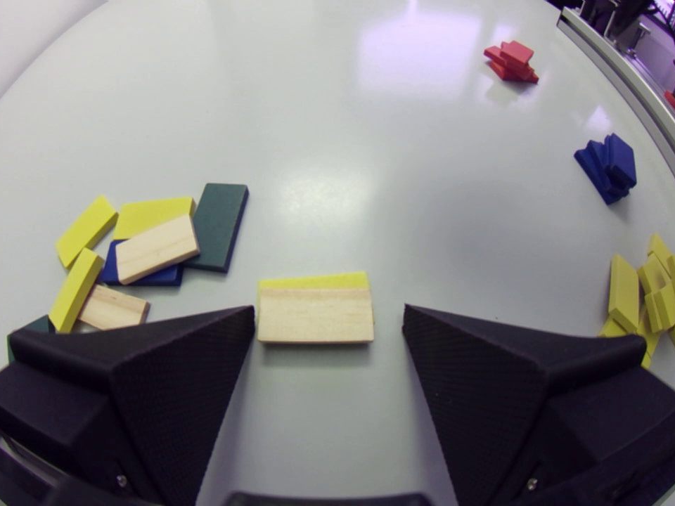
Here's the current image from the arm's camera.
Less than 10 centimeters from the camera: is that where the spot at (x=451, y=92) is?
No.
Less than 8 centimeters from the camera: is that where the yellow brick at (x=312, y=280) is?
No.
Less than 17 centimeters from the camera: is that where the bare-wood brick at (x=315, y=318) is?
Yes.
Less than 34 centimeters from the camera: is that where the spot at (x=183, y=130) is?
Yes.
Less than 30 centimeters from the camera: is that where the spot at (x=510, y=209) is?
Yes.
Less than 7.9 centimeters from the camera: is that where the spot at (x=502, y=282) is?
No.
